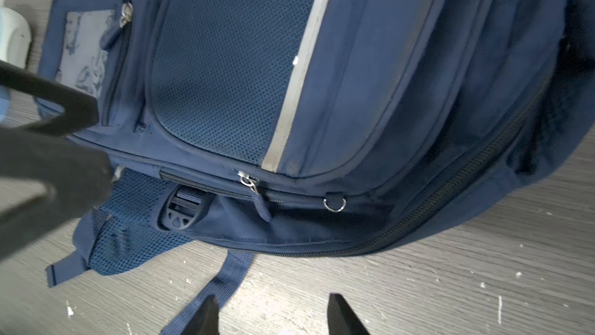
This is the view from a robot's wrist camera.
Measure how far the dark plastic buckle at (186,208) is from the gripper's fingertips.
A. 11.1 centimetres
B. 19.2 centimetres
A.
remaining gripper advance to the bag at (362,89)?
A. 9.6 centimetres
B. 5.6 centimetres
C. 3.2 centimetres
B.
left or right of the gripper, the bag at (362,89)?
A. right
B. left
A.
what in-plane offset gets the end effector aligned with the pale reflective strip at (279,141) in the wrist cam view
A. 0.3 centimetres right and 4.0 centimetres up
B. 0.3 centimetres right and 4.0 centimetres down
A.
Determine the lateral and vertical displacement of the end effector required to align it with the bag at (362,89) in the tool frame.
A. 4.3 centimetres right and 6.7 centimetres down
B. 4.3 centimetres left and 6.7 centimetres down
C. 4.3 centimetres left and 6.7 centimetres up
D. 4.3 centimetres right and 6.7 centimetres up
D.
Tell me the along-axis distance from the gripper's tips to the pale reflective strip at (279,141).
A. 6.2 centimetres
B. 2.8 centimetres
A.
